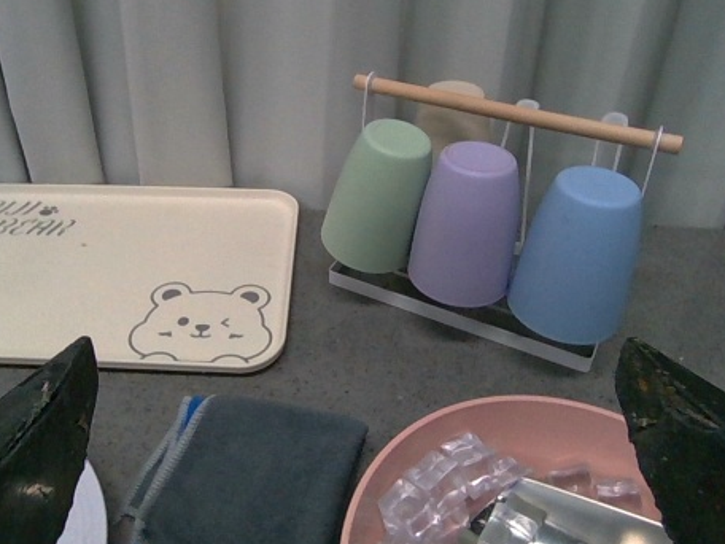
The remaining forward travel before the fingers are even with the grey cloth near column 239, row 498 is 16.3 cm.
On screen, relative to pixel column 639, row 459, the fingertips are higher.
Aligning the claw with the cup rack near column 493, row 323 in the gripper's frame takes 15.3 cm right and 26.3 cm down.
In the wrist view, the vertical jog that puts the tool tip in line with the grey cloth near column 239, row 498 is 26.6 cm down.
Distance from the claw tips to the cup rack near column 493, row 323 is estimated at 44.1 cm.
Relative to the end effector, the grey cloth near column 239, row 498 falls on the left.
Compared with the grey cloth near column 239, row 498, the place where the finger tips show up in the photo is higher.
